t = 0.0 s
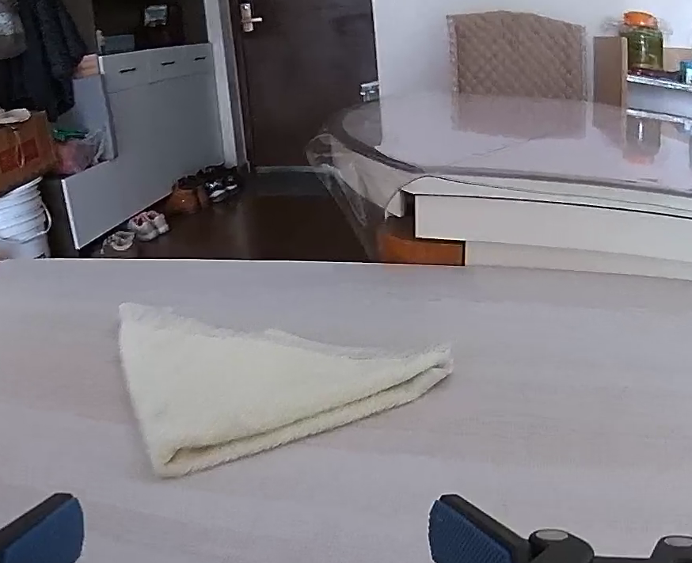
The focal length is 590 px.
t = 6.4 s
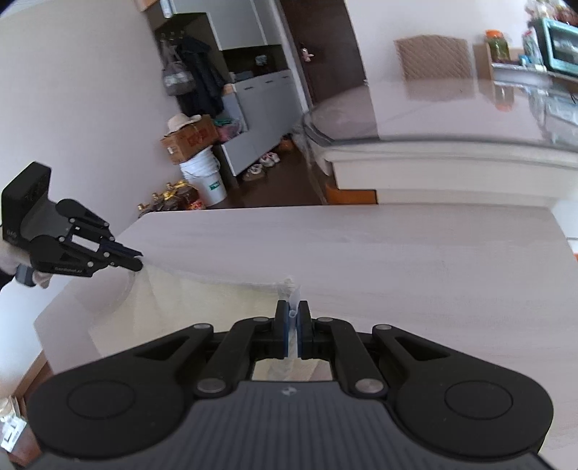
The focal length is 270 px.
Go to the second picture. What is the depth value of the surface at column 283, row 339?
Looks like 9.3 centimeters.
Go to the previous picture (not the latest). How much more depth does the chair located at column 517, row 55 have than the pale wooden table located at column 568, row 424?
by 132.7 centimeters
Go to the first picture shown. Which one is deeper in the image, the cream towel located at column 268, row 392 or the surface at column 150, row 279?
The farther one is the surface at column 150, row 279.
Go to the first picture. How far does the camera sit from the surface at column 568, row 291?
I'd say 48.7 centimeters.
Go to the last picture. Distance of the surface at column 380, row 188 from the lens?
31.5 centimeters from the camera.
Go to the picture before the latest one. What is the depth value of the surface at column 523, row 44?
About 162.9 centimeters from the camera.
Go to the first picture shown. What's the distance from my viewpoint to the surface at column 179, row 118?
Its depth is about 306.5 centimeters.
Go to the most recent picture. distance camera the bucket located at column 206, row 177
Looks like 208.9 centimeters.
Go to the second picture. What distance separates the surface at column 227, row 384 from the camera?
Looks like 5.5 centimeters.
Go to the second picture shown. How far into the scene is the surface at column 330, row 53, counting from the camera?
It's 268.1 centimeters away.
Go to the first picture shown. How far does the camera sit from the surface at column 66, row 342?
Maybe 43.2 centimeters.
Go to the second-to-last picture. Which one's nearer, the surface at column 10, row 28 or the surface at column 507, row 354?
The surface at column 507, row 354 is the nearer one.
